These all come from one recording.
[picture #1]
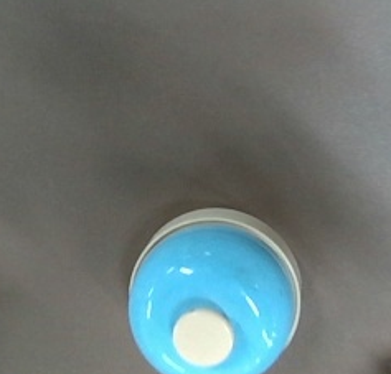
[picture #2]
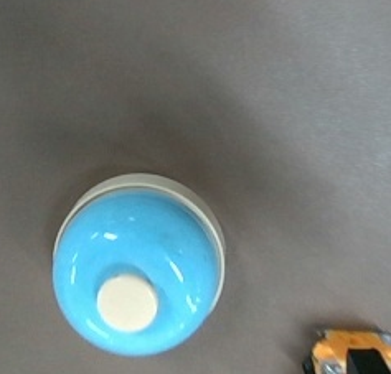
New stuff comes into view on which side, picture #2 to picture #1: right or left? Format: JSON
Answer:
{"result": "left"}
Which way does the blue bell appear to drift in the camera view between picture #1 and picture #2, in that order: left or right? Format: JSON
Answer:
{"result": "left"}
